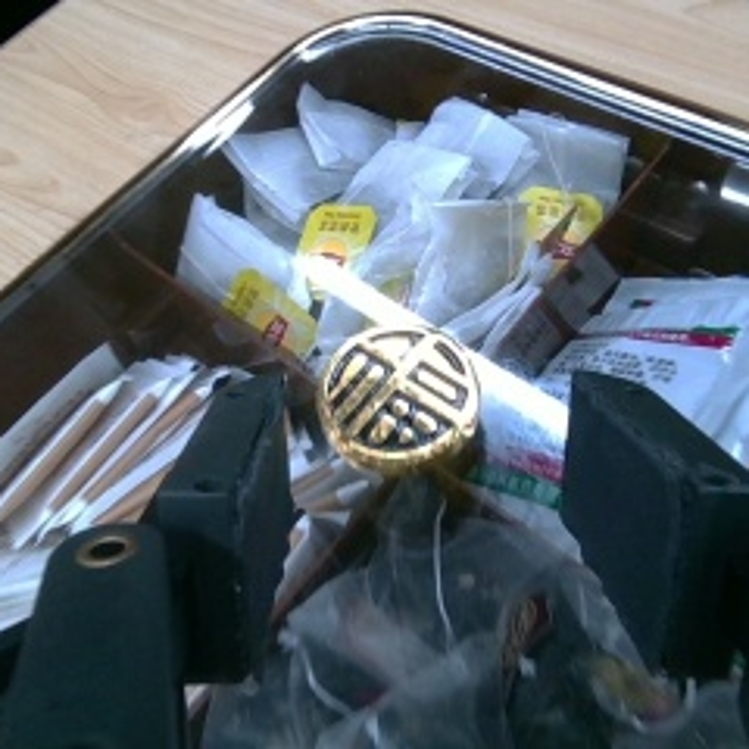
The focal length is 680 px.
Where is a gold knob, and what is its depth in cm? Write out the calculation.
Location: (397, 397)
Edge pixels: (316, 390), (480, 410)
Apparent size = √((480 - 316)² + (410 - 390)²) = 165 px
True size ≈ 3.4 cm
Distance from the camera = focal length · true size / apparent size = 680 · 3.4 / 165 = 14.0 cm
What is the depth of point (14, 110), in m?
0.35
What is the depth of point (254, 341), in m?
0.19
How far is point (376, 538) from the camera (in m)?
0.15
